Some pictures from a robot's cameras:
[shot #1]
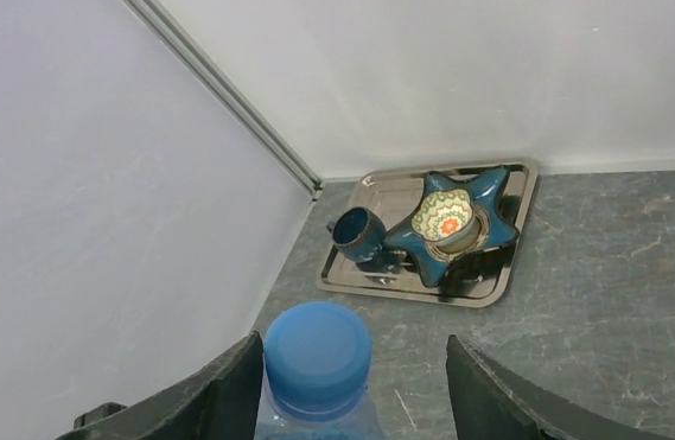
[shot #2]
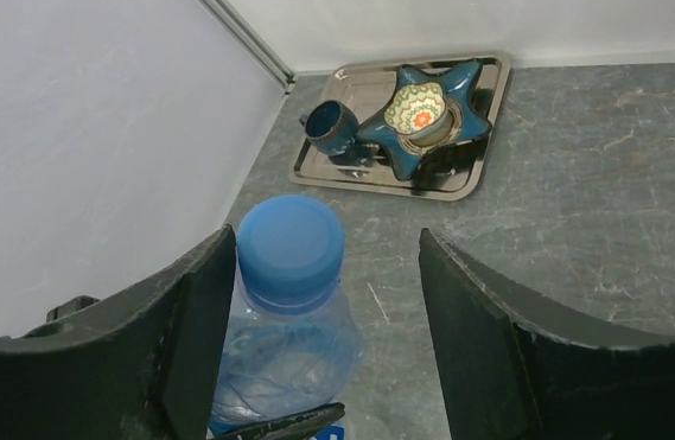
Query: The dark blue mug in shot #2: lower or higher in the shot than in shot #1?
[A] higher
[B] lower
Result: [A] higher
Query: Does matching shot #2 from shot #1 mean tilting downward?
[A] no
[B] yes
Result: [B] yes
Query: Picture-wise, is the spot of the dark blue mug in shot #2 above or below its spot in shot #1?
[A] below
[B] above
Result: [B] above
